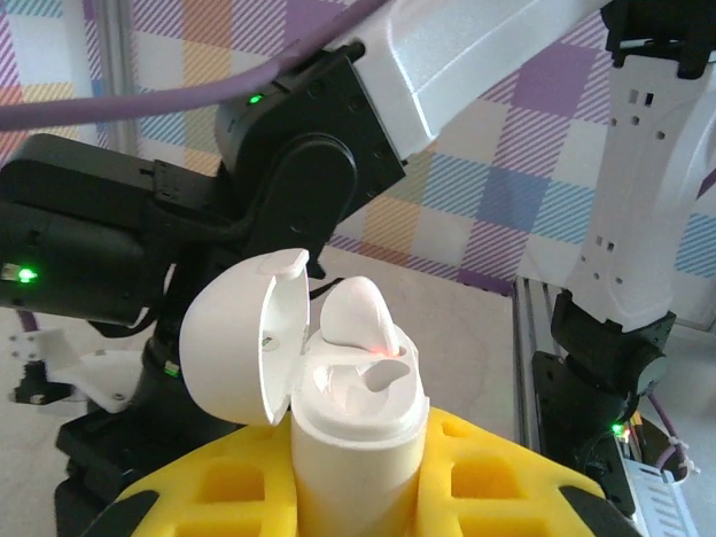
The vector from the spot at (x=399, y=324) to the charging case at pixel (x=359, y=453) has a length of 50.4cm.
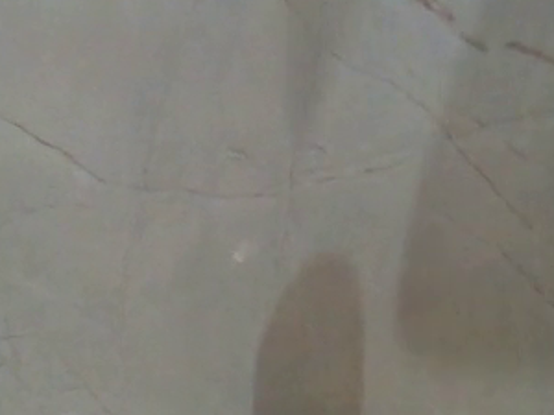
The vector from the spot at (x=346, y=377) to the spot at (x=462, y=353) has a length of 1.7cm.
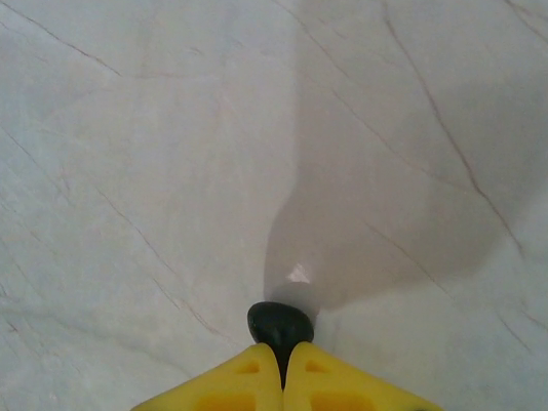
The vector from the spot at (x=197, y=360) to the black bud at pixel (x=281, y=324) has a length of 3.7cm.
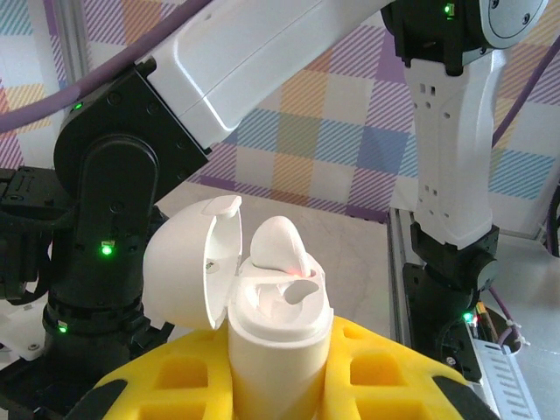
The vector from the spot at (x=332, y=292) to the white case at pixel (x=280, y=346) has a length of 43.7cm.
